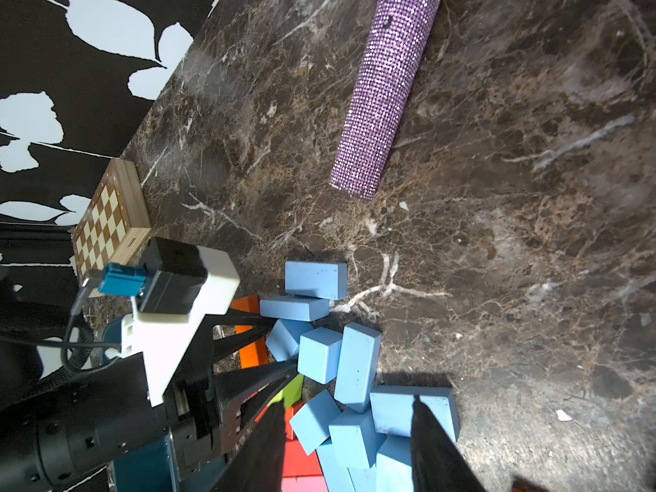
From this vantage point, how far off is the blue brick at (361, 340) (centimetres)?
22.0 cm.
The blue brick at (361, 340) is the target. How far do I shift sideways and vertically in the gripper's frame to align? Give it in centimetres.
1.2 cm to the right, 6.9 cm down.
